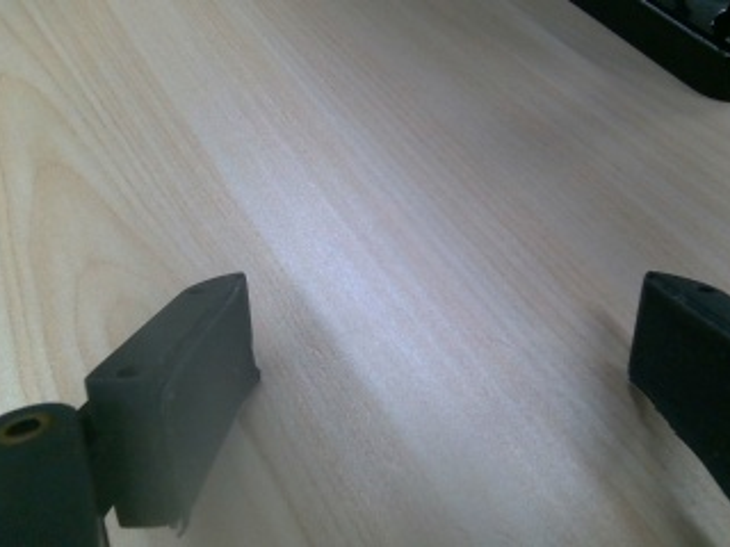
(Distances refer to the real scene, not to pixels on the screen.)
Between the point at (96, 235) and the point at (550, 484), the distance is twelve centimetres.
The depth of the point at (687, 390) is seven centimetres.
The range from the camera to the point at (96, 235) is thirteen centimetres.
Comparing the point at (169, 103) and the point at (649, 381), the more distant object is the point at (169, 103).
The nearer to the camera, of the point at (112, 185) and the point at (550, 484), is the point at (550, 484).
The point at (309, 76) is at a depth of fifteen centimetres.
